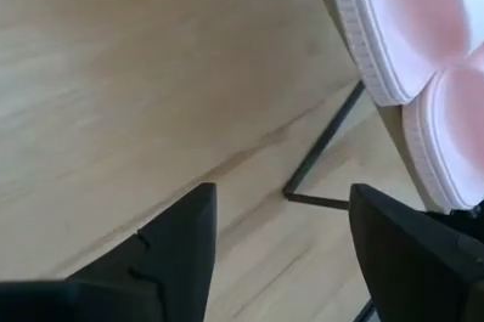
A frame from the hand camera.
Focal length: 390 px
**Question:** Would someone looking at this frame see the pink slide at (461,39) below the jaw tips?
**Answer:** no

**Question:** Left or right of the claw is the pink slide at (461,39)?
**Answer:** right

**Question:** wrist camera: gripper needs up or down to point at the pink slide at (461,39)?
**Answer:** up

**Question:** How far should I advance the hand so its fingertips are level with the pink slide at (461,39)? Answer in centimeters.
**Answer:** 10

